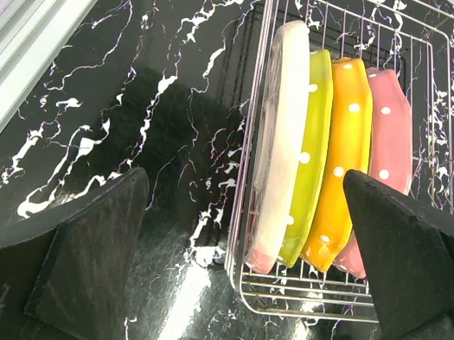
Input: Would a gripper nudging the dish rack at (x=356, y=15) straight to the image's closest side edge push it left or right?
Output: right
Input: Which side of the image has the lime-green plate at (x=319, y=103) in it, right or left?
Output: right
